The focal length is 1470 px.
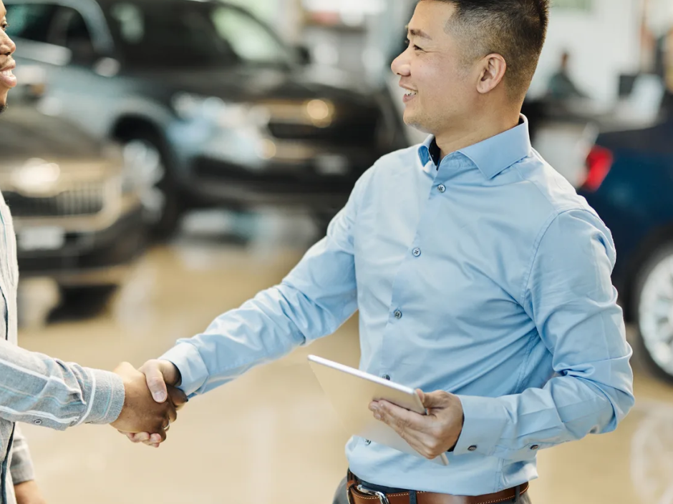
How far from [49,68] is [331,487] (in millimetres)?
6289

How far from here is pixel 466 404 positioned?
7.06ft

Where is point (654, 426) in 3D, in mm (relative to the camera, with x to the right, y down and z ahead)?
(1327, 735, 6296)

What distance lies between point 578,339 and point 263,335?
2.06ft

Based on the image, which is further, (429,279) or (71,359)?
(71,359)

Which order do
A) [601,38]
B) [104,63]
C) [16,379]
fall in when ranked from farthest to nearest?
[601,38] → [104,63] → [16,379]

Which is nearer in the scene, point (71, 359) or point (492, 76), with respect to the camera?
point (492, 76)

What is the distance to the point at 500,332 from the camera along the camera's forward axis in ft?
7.52

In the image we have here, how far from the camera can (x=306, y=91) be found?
10.5 meters

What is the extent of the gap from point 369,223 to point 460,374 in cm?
30

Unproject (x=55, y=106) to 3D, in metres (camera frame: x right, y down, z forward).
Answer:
(-2.02, -1.05, 10.46)

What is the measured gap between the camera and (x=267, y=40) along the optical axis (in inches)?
455

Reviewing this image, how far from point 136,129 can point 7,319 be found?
8.32 meters

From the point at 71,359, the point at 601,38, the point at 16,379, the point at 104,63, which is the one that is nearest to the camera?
the point at 16,379

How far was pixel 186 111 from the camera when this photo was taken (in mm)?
10171

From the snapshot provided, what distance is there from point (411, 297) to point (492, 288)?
131mm

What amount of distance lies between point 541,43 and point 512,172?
0.22m

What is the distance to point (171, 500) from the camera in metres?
4.97

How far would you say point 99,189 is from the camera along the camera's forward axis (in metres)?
7.91

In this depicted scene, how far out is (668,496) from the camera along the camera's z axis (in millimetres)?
5374

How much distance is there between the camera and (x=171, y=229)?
1037cm

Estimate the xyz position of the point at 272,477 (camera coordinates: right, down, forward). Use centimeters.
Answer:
(-23, 82, 529)

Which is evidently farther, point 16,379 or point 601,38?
point 601,38
